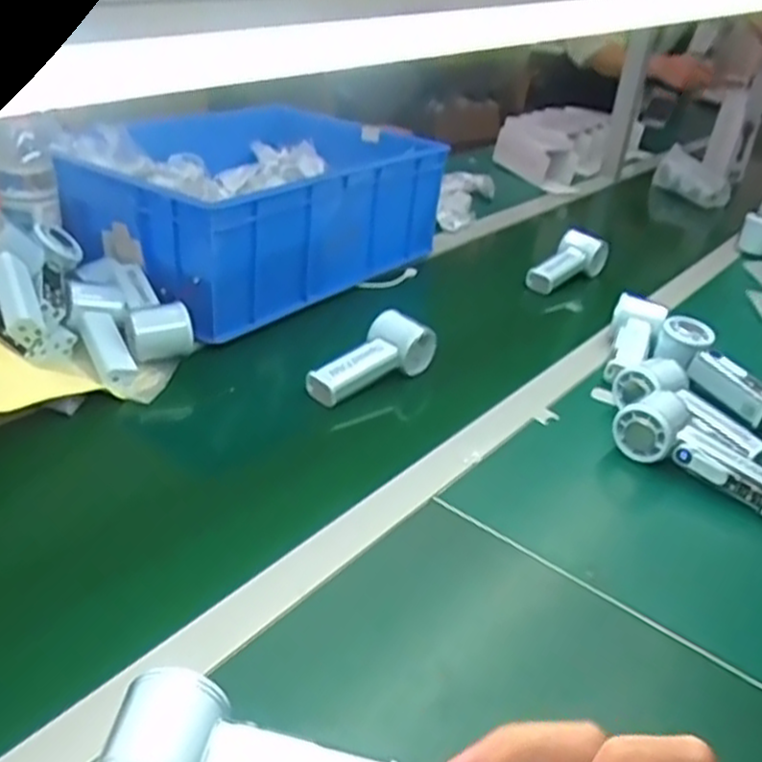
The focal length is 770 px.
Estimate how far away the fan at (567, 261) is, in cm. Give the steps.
Opposite edges: (596, 236), (539, 294)
Actual size: about 11.7 cm
Apparent size = sqrt((596 - 539)^2 + (294 - 236)^2) = 81 px
Distance = focal length * actual size / apparent size = 770 * 11.7 / 81 = 111.2 cm
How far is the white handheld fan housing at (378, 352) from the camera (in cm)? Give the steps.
Opposite edges: (325, 406), (424, 325)
Actual size: about 13.4 cm
Apparent size = sqrt((424 - 325)^2 + (406 - 325)^2) = 128 px
Distance = focal length * actual size / apparent size = 770 * 13.4 / 128 = 80.6 cm
